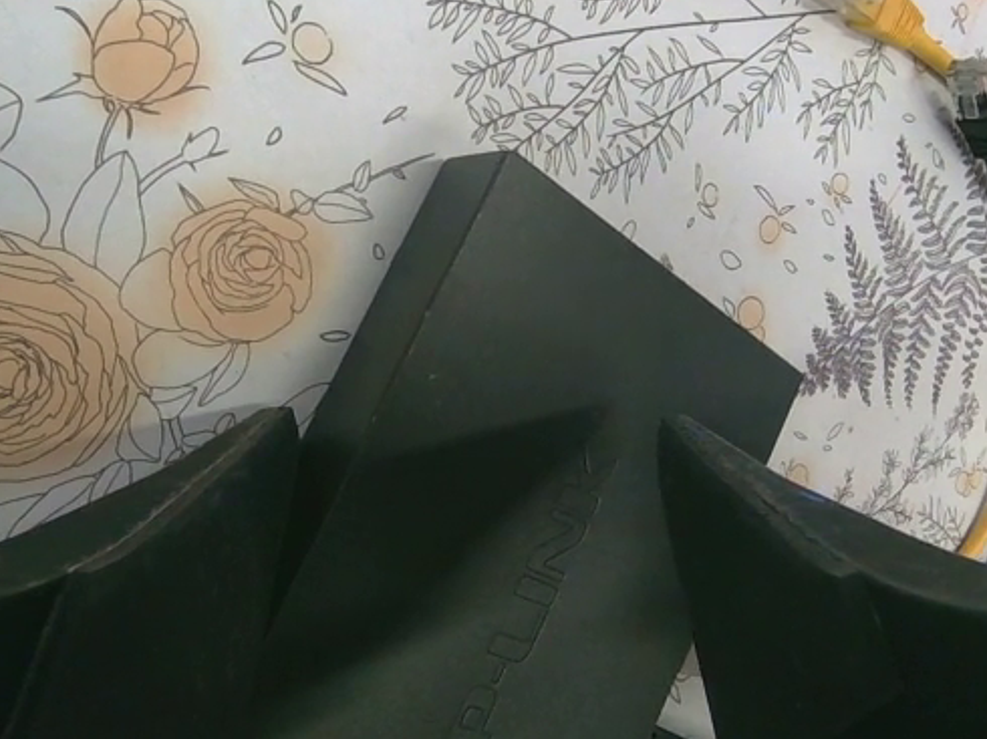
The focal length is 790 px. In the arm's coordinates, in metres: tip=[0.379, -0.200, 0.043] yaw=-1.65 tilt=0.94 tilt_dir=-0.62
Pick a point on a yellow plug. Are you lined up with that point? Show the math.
Yellow plug: at (873, 5)
Where the gripper would land if lowered vertically: (476, 430)
Error right in the image ≈ 0.143 m
Error up in the image ≈ 0.104 m
Image right, in the arm's axes = (cos(yaw), sin(yaw)) = (cos(-1.65), sin(-1.65)) = (-0.079, -0.997)
Image up, in the arm's axes = (-sin(yaw), cos(yaw)) = (0.997, -0.079)
Move = error right × image right + error up × image up = 0.143 × (-0.079, -0.997) + 0.104 × (0.997, -0.079) = (0.092, -0.151) m
Goal = tip + move = (0.379, -0.200) + (0.092, -0.151) = (0.471, -0.351) m
Distance to move = √(0.092² + (-0.151)²) = 0.177 m
Lined up (within 0.02 m)? 0.177 ≥ 0.02, so no
